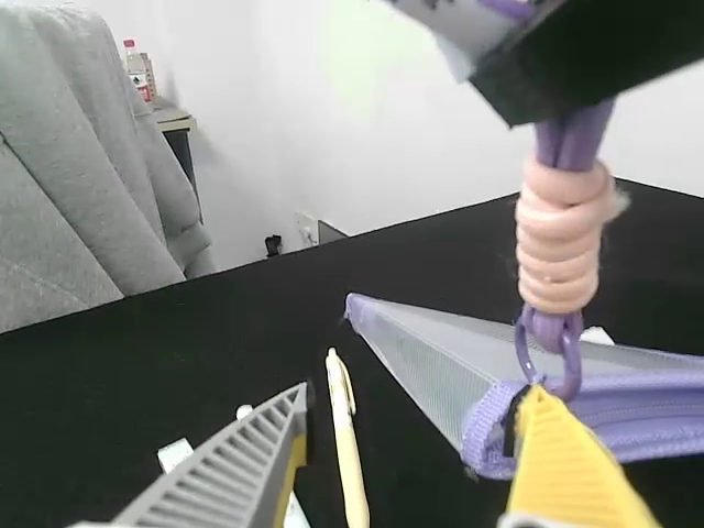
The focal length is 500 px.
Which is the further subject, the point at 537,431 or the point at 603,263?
the point at 603,263

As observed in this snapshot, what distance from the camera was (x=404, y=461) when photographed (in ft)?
0.87

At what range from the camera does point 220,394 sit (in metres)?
0.32

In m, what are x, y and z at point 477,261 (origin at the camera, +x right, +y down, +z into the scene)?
(0.122, 0.002, 0.443)

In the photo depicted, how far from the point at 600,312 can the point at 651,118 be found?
0.36 metres

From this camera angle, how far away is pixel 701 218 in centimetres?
49.7

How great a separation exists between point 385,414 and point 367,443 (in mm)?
24

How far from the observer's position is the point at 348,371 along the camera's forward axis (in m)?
0.33

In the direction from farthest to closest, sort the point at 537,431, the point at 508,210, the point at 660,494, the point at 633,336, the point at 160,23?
1. the point at 160,23
2. the point at 508,210
3. the point at 633,336
4. the point at 660,494
5. the point at 537,431

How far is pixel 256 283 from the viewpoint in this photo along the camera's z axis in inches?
16.77

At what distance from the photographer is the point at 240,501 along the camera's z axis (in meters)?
0.09

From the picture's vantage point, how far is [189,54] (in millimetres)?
1327

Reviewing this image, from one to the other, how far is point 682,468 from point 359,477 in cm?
16.5

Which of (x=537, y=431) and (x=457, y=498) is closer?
(x=537, y=431)

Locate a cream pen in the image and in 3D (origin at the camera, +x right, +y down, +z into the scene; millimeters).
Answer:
(348, 440), at (4, 99, 273)

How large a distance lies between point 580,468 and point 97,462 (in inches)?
10.29

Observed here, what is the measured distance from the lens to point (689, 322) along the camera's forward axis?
0.36 m

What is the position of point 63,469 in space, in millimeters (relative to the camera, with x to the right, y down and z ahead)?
(-150, 114, 271)
